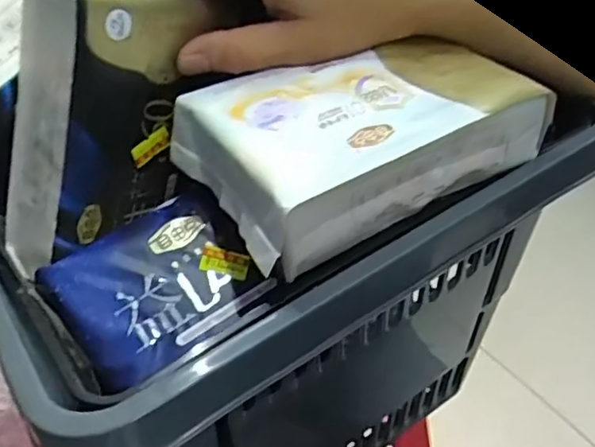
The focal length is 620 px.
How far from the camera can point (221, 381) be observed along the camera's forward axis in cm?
22.7

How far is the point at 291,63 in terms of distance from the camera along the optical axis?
0.285 metres

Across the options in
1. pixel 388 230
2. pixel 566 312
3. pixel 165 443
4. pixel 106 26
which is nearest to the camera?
pixel 165 443

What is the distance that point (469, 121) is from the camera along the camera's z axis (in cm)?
25.8

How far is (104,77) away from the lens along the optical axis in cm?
26.3

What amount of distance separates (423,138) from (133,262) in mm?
138

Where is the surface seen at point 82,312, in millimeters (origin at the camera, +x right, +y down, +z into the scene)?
(-94, 39, 272)

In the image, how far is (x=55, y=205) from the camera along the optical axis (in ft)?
0.937

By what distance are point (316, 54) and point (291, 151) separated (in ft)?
0.208

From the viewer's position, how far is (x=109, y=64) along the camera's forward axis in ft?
0.852

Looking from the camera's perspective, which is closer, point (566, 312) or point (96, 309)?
point (96, 309)

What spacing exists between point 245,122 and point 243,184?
2.8cm

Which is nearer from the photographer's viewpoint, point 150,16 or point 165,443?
point 165,443

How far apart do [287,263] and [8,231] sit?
0.542 feet

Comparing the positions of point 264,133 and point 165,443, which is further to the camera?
point 264,133

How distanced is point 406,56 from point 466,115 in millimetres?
53

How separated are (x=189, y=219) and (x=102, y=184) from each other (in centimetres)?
4.4

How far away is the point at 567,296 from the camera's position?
74.7 cm

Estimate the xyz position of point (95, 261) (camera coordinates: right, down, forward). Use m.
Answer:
(-0.090, 0.017, 0.279)

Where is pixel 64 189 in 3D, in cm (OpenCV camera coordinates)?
(-10.5, -1.5, 28.0)

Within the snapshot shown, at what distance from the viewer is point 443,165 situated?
270 millimetres

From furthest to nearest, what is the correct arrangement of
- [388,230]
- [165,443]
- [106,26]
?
[388,230] > [106,26] > [165,443]

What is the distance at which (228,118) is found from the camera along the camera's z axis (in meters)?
0.260
